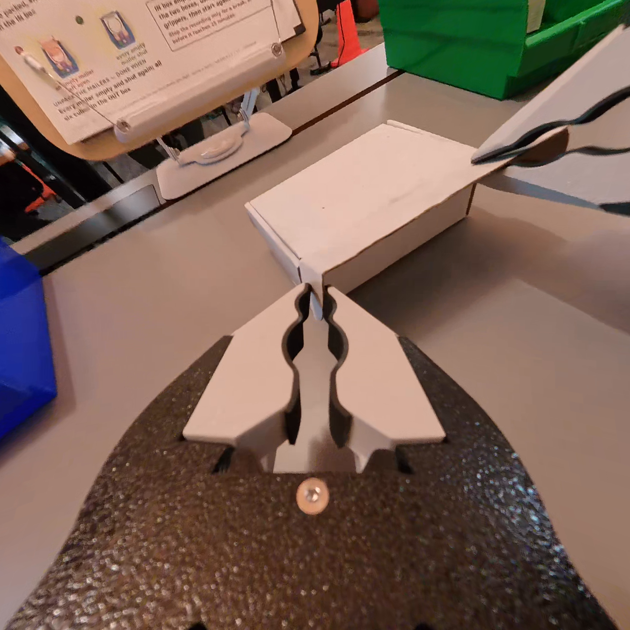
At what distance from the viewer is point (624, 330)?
150 mm

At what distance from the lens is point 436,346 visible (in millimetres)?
173

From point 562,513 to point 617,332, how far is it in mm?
105

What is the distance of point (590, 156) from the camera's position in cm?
11.0

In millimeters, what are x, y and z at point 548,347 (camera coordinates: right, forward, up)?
(137, 155, -19)

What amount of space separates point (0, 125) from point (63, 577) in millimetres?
2279

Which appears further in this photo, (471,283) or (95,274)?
(95,274)

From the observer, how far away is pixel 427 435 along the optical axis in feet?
0.213

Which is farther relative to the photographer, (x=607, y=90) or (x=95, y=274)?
(x=95, y=274)

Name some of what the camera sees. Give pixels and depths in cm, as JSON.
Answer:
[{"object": "white mailer box", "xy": [361, 204], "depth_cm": 17.2}, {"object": "green bin", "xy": [460, 44], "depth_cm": 31.9}]

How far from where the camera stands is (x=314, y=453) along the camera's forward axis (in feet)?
0.515

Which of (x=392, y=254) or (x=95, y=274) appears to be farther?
(x=95, y=274)

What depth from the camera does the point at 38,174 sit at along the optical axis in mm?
1135

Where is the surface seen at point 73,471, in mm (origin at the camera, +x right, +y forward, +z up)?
(-174, 191, -113)

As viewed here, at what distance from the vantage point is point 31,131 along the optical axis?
53.5 centimetres

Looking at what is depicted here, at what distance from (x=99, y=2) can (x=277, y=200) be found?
0.937 feet

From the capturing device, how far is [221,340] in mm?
94

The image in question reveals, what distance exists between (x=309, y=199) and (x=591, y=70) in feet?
0.471
